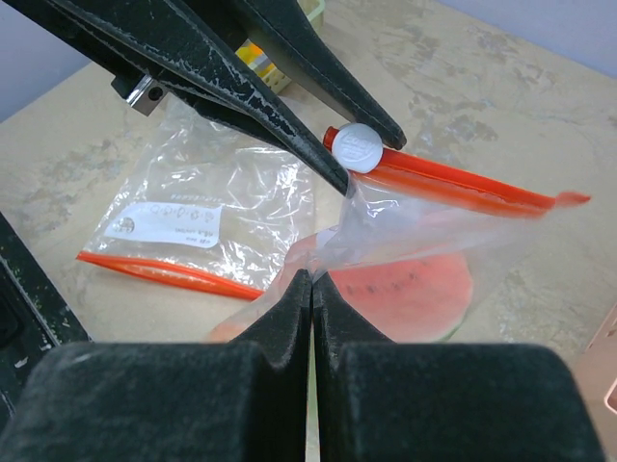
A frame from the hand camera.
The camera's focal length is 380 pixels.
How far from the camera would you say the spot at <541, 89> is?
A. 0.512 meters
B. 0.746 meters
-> A
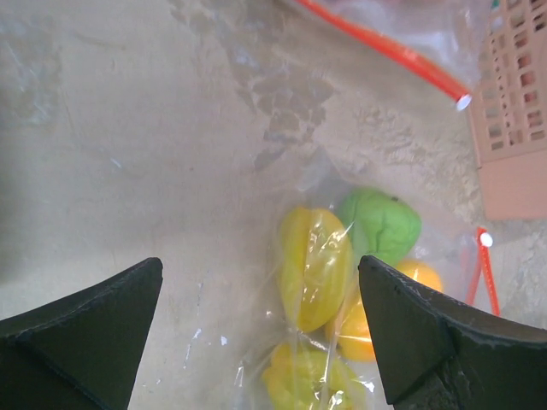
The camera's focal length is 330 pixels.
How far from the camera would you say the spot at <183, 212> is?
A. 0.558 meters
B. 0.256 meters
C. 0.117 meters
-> B
